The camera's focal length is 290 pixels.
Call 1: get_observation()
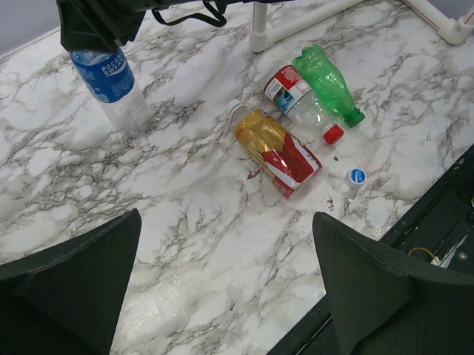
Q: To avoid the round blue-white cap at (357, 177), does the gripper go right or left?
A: Left
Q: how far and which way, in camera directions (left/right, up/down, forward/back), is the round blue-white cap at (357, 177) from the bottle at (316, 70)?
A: 59 mm right, 187 mm down, 30 mm back
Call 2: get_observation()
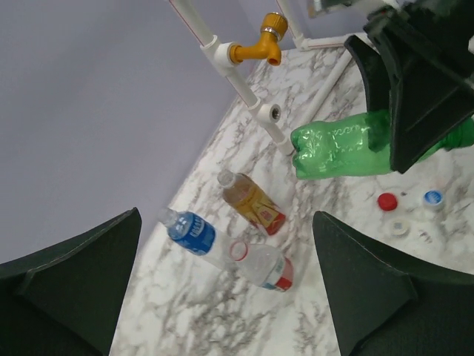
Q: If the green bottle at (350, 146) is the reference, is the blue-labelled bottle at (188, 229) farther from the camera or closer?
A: Farther
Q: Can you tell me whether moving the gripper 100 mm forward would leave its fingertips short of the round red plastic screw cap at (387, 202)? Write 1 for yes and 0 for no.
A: 1
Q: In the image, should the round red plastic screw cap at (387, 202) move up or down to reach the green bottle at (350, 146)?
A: Up
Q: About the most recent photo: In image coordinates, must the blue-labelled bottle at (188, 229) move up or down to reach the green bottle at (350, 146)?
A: Up
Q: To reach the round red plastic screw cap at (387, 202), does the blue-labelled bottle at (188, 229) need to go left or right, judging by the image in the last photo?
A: Right
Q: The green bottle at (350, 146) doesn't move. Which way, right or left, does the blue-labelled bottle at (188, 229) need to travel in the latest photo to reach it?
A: Right
